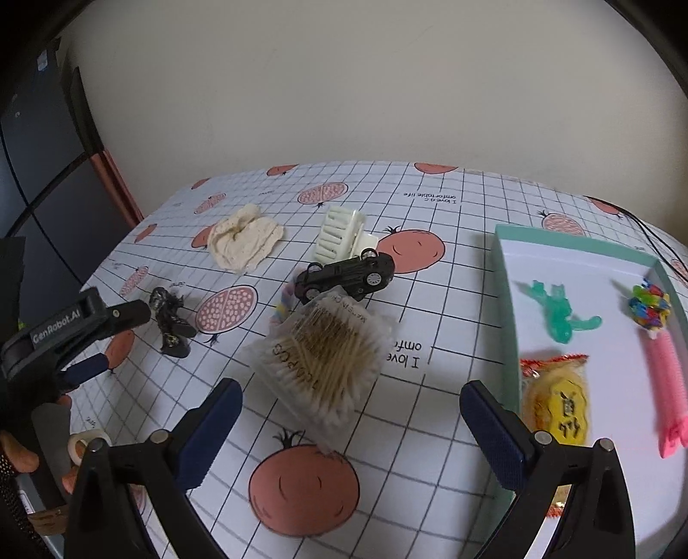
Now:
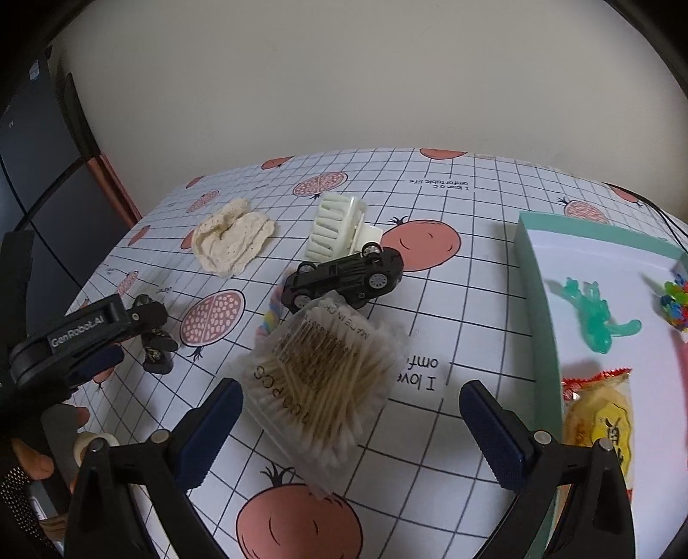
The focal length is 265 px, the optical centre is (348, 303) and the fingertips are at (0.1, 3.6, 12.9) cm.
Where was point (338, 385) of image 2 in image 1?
[341, 359]
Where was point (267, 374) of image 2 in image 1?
[284, 350]
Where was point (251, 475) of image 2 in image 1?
[264, 440]
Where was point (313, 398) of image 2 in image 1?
[321, 368]
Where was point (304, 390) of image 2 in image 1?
[314, 362]
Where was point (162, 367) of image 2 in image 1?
[180, 351]
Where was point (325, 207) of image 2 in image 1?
[331, 217]
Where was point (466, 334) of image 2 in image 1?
[445, 325]
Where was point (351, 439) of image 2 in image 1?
[351, 404]
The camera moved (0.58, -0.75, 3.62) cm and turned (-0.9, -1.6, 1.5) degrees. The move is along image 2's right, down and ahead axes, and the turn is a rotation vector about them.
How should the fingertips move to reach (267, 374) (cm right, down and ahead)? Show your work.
In image 1: (284, 350)
Lens distortion: too large to triangulate
Depth by eye ≈ 12.7 cm
Right of the camera ≈ -4.1 cm
Down from the camera ≈ 3.6 cm
From the fingertips = (right, down, depth) - fingertips = (-4.1, 3.6, 12.7) - (0.1, 3.6, 12.9) = (-4.2, 0.0, -0.2) cm
If I closed now, would that point be between the fingertips? maybe
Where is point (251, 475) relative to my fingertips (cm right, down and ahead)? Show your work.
In image 1: (264, 440)
Lens distortion: too large to triangulate
Depth by eye ≈ 12.0 cm
Right of the camera ≈ -5.5 cm
Down from the camera ≈ 9.7 cm
From the fingertips = (right, down, depth) - fingertips = (-5.5, 9.7, 12.0) - (0.1, 3.6, 12.9) = (-5.6, 6.1, -0.9) cm
If I closed now, would that point be between the fingertips? no
